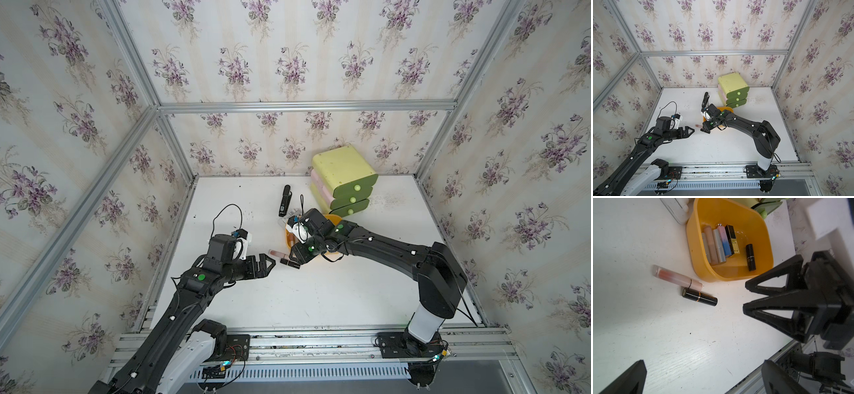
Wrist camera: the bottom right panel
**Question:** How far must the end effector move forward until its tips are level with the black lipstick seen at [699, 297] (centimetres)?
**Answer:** 15.3 centimetres

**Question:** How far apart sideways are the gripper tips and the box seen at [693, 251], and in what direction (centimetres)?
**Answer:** 2.9 centimetres to the left

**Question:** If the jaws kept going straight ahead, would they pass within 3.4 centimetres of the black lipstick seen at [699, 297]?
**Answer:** yes

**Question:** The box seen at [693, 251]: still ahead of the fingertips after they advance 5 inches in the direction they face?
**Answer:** yes

